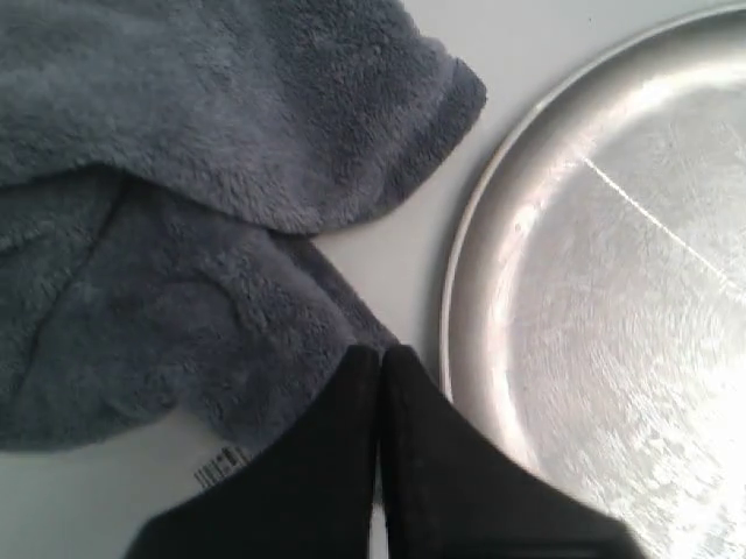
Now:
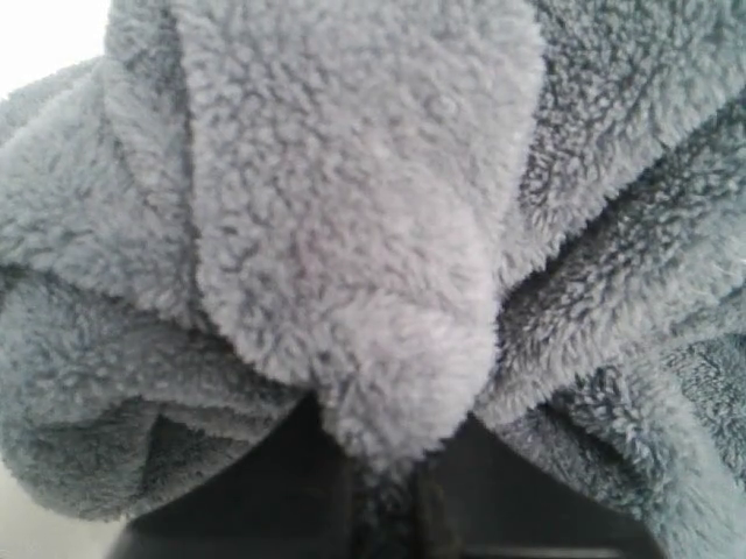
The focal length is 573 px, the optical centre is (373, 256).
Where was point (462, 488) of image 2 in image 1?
on the gripper
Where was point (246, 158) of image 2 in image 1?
out of view
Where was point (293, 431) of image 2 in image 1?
on the gripper
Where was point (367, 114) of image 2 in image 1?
out of view
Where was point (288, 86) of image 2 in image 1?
out of view
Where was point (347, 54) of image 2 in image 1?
out of view
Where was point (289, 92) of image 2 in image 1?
out of view
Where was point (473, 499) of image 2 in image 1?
on the gripper
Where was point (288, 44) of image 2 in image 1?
out of view
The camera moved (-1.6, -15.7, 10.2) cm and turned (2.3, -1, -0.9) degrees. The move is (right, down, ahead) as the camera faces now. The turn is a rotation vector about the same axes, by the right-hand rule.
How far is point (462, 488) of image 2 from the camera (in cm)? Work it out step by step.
Match in image 1: it moves with the camera, so can't triangulate
Depth by eye ≈ 6.5 cm
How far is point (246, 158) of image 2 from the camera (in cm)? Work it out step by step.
Match in image 1: out of view, so can't triangulate
Depth by eye ≈ 7.9 cm
